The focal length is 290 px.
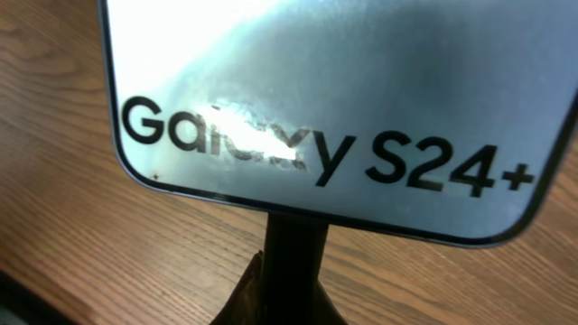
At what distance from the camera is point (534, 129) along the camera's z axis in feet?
0.14

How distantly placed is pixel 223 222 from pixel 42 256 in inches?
6.96

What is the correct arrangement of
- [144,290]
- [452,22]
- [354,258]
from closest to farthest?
[452,22] → [354,258] → [144,290]

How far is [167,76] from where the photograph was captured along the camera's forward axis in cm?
5.0

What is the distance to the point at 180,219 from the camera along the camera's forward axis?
0.25 metres

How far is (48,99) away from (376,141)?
31.4 cm

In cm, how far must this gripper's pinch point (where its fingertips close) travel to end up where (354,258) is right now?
15.9

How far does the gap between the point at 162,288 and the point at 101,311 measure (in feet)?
0.21

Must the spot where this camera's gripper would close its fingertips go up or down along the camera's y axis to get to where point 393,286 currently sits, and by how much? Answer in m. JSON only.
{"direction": "down", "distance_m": 0.066}

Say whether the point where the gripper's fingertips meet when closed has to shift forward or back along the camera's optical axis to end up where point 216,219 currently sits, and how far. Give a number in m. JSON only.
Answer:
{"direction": "forward", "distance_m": 0.153}

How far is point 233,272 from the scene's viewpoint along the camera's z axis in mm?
248

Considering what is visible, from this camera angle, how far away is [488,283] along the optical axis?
22.7cm

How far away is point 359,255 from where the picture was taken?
236mm

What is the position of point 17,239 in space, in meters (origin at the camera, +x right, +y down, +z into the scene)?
(-0.249, 0.073, 0.270)

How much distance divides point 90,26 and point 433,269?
13.79 inches

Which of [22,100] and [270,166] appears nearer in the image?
[270,166]

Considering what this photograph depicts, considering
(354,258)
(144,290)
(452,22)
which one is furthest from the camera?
(144,290)

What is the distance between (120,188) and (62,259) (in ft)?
0.29

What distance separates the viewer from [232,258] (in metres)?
0.25

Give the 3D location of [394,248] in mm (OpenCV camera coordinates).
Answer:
(86, 70, 233)

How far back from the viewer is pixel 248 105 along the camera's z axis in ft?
0.17

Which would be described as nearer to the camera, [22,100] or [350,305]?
[350,305]

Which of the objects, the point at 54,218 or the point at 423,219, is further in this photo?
the point at 54,218

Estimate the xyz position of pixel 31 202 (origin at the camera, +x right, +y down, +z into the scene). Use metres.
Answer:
(-0.234, 0.038, 0.266)

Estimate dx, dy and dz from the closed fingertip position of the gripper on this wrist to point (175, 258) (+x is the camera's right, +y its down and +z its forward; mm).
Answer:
(-96, 50, 159)

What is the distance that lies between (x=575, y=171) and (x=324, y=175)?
26.5 cm

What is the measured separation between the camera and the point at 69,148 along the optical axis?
0.849 ft
